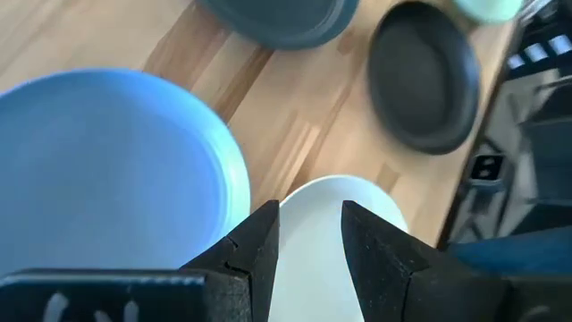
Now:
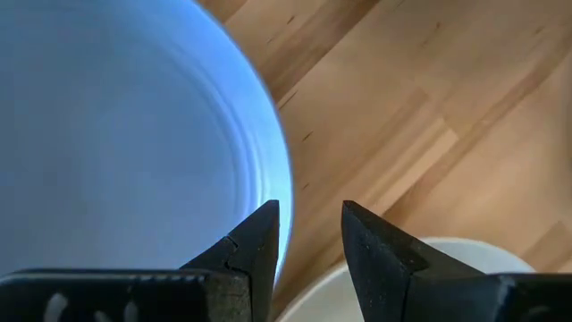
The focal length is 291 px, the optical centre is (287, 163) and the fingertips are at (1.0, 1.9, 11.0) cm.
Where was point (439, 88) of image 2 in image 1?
[302, 107]
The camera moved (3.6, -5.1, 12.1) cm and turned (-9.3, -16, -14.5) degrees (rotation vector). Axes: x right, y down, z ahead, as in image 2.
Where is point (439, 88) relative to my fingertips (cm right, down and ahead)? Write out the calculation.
Same point in image 1: (302, 107)
Lens distortion: small
Corrected for the turn = (302, 107) rotated by (9.3, 16, 14.5) degrees = (411, 68)
Shift in x = 411 − 439 = -28 px
Pixels from centre = 411 − 287 = 124 px
Depth = (focal length × move right − pixels from centre × move ahead) / shift = (291 × 3.6 − 124 × 12.1) / (-28) = (1047.6 − 1500.4) / (-28) = -452.8 / (-28) = 16.2 cm
Right of the camera = (x − centre x) × depth / focal length = (439 − 287) × 16.2 / 291 = 8.5 cm
Down from the camera = (y − centre y) × depth / focal length = (88 − 163) × 16.2 / 291 = -4.2 cm
From the fingertips = (right, down, depth) − fingertips = (8.5, -4.2, 16.2) − (1.0, 1.9, 11.0) = (7.5, -6.1, 5.2) cm
Between the fingers? no
